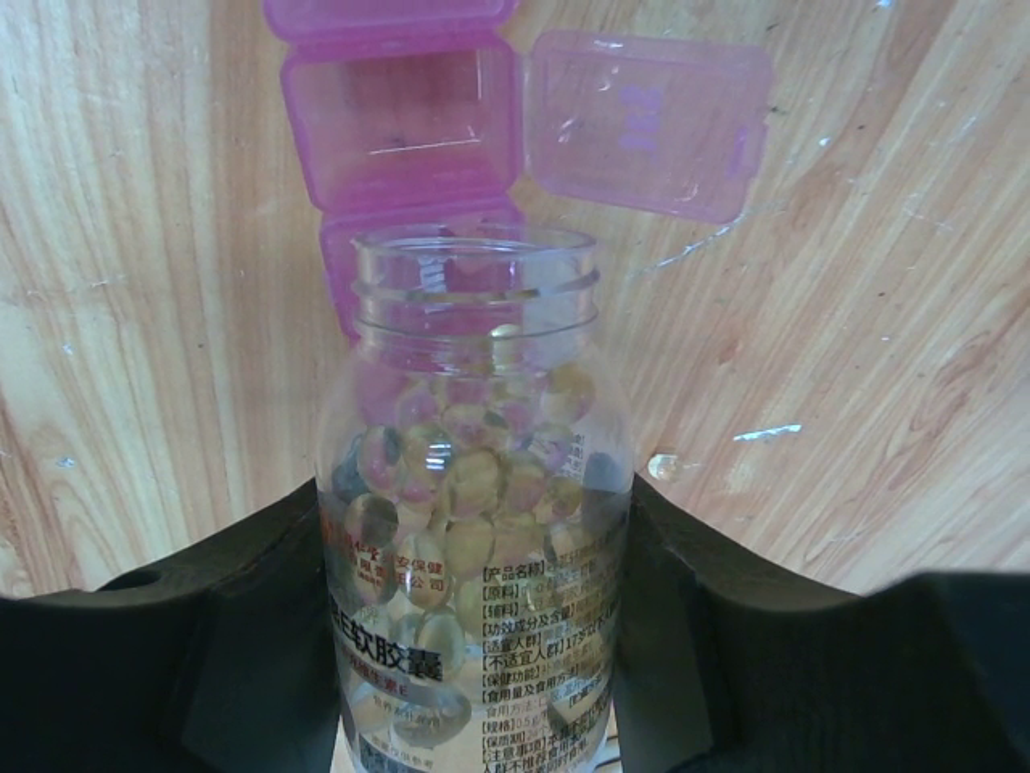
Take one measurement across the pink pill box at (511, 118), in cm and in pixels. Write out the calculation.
True span ~ 10.2 cm
Opposite edges: (302, 168), (766, 58)
Span in pixels = sqrt((766 - 302)**2 + (168 - 58)**2) = 477 px
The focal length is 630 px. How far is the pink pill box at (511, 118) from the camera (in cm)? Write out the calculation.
Distance from the camera = focal length * true span / span in pixels = 630 * 10.2 / 477 = 13.5 cm
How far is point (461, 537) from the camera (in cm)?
8.4
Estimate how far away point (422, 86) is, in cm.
12.1
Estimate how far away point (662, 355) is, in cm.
18.5
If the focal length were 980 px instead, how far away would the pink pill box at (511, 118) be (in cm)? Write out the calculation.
Distance from the camera = focal length * true span / span in pixels = 980 * 10.2 / 477 = 21.0 cm
